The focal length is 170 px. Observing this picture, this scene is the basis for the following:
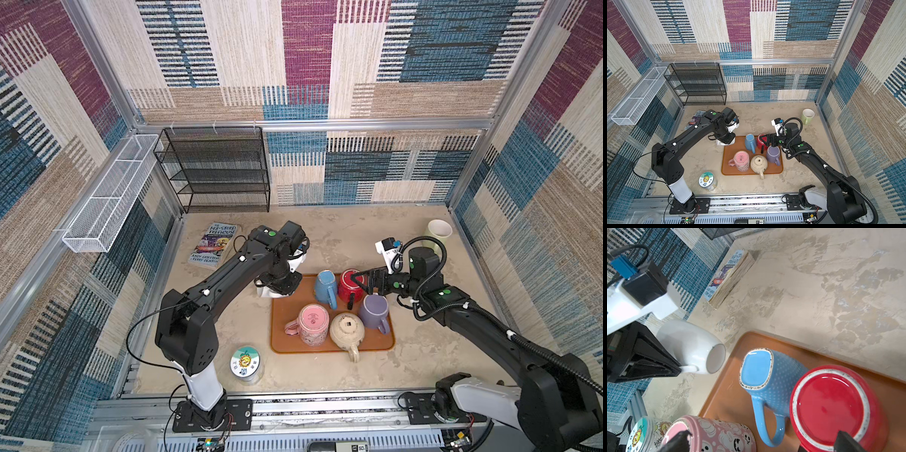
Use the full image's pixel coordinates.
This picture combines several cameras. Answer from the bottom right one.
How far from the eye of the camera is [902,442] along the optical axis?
16.9 cm

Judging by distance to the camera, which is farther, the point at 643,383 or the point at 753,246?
the point at 643,383

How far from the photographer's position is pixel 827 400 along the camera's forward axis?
15.7 cm

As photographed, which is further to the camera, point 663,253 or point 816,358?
point 663,253

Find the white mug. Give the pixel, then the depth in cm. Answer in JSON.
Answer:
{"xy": [692, 343], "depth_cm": 27.3}

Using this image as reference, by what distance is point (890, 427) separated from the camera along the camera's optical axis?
0.591 feet

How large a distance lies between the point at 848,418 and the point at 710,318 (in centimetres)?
50.3

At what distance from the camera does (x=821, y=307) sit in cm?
31.2

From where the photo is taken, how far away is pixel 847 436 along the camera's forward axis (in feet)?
0.271

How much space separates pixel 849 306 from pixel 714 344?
0.234m

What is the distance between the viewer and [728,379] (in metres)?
0.379

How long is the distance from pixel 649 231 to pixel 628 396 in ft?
1.939

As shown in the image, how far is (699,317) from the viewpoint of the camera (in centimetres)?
61.8

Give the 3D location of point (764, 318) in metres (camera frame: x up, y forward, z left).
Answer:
(0.047, 0.399, -0.020)

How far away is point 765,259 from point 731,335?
24.3 cm

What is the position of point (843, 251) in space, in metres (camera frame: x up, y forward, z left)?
(0.167, 0.338, -0.176)

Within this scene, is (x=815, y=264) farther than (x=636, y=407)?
No

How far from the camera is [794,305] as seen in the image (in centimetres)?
35.7
